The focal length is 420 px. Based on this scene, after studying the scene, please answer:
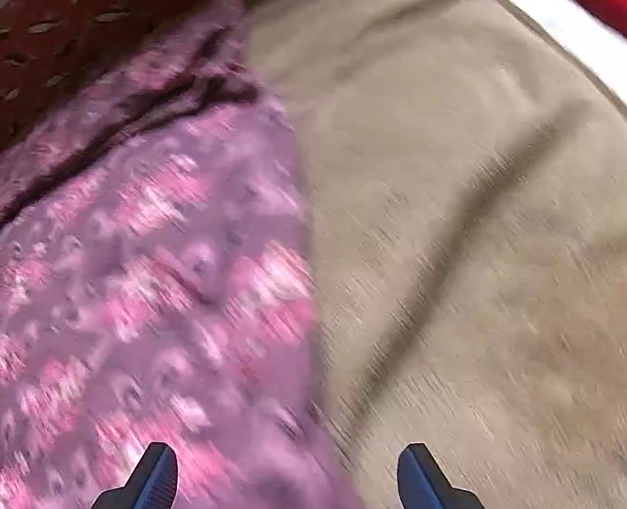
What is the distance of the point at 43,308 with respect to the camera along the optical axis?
24.6 centimetres

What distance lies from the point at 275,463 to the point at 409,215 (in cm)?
11.2

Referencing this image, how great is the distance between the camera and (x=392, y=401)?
0.14 m

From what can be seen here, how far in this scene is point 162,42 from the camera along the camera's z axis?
371mm

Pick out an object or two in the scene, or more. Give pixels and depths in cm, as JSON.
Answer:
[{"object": "beige blanket", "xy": [536, 254], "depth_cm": 14.8}]

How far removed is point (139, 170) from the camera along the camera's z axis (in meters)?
0.28

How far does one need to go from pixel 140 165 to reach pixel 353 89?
154 millimetres

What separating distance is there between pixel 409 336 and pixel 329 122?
0.13m

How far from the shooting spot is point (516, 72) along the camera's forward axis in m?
0.20

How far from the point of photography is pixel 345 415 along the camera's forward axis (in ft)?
0.47

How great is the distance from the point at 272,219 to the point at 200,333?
64 millimetres

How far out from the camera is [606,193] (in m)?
0.15

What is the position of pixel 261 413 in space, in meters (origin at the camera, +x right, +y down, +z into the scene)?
(-0.019, 0.059, 0.151)

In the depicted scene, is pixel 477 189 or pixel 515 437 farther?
pixel 477 189

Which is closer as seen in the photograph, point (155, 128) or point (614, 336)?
point (614, 336)

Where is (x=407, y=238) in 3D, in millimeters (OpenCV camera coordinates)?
(38, -7, 171)

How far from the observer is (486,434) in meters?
0.12

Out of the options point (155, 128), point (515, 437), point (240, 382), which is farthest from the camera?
point (155, 128)
